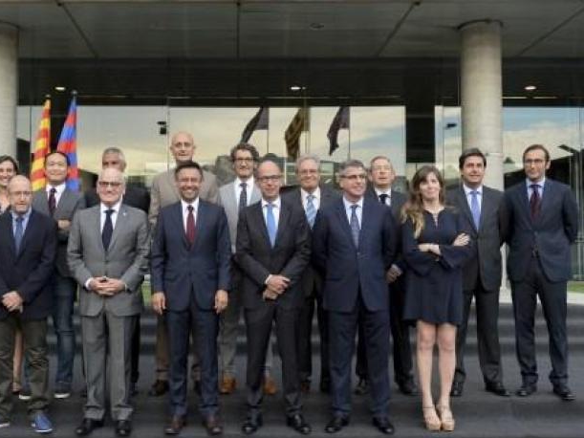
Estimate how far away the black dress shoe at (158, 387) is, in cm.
529.3
